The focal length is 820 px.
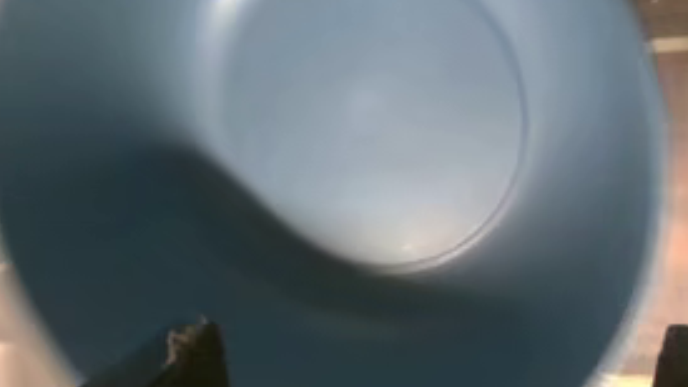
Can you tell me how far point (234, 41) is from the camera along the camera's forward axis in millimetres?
272

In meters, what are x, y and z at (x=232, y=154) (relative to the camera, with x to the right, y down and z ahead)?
(-0.036, -0.013, 0.273)

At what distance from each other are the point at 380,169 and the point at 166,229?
0.069 metres

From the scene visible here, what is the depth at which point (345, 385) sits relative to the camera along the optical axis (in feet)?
0.773

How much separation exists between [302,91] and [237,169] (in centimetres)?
3.3

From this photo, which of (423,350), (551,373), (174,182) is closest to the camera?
(551,373)

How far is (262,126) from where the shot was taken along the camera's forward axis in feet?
0.913

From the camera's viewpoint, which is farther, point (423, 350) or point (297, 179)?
point (297, 179)

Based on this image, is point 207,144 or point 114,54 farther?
point 207,144

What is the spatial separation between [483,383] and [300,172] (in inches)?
3.85

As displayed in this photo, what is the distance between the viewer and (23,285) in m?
0.224

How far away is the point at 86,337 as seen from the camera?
228 mm

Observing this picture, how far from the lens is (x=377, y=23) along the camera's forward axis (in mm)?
262

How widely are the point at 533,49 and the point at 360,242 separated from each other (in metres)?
0.084

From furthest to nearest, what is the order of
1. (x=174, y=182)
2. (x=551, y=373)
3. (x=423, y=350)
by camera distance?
(x=174, y=182), (x=423, y=350), (x=551, y=373)

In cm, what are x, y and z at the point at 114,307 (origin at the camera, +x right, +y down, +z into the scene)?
(-6.2, 3.0, 23.6)

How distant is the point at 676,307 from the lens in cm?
25.0

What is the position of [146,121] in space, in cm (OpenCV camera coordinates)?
(-5.9, -2.2, 25.3)

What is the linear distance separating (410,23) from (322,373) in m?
0.109

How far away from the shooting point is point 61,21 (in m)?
0.229

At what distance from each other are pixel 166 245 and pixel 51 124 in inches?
1.92

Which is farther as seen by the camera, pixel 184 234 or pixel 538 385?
pixel 184 234

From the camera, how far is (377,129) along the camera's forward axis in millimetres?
269
